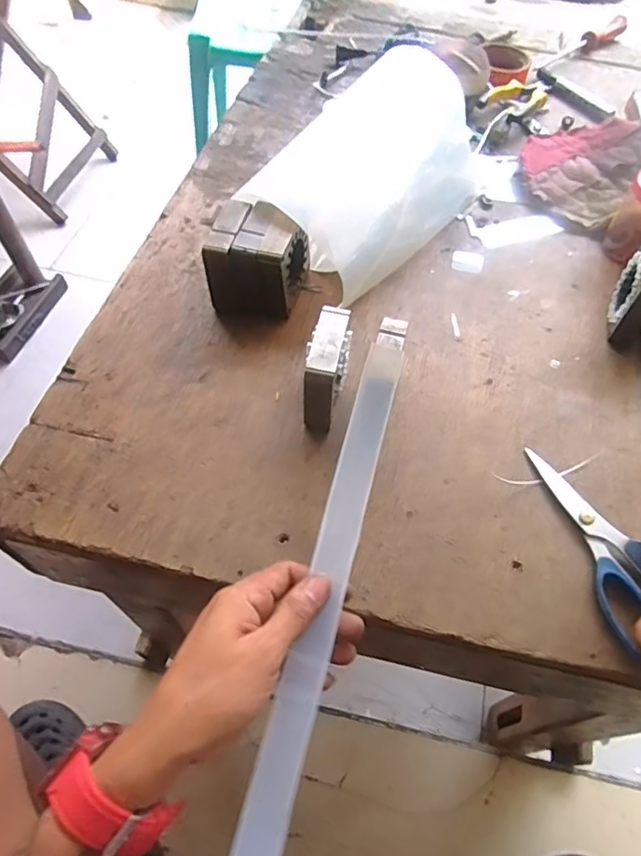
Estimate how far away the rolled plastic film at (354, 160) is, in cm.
57.1
